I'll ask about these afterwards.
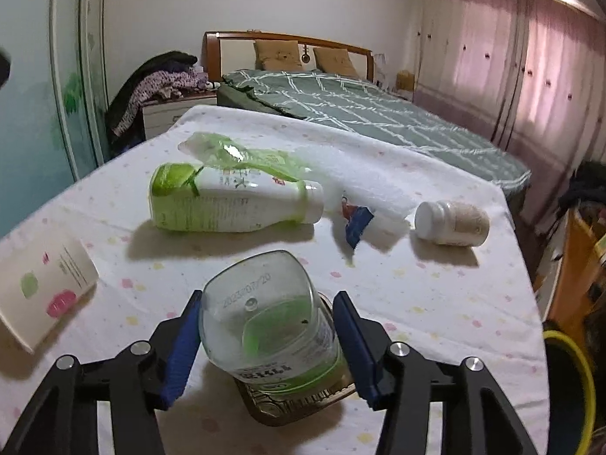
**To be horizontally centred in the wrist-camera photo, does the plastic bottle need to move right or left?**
right

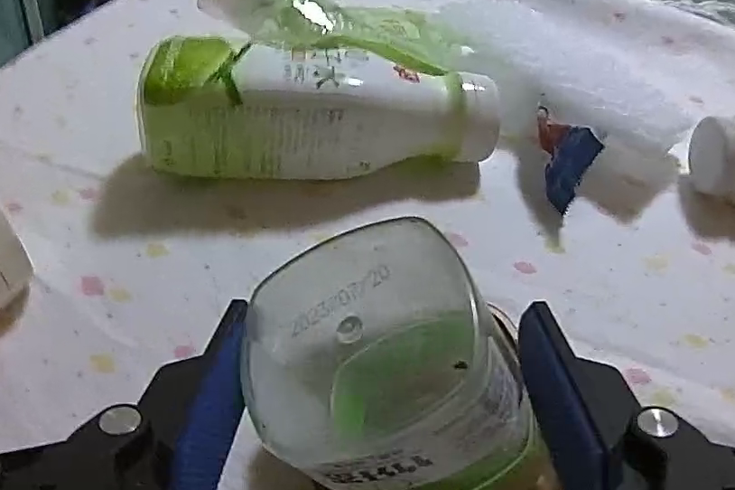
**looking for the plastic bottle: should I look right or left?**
left

